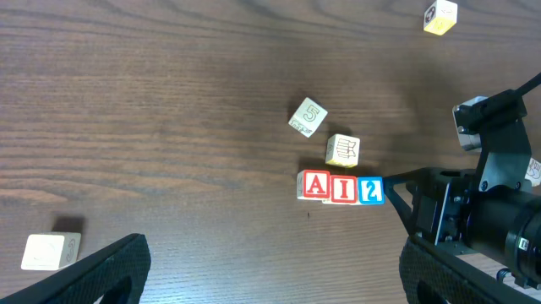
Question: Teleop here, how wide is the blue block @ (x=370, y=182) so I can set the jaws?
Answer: Best guess: 2.7 cm.

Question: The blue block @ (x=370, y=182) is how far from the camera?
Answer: Around 30.1 cm.

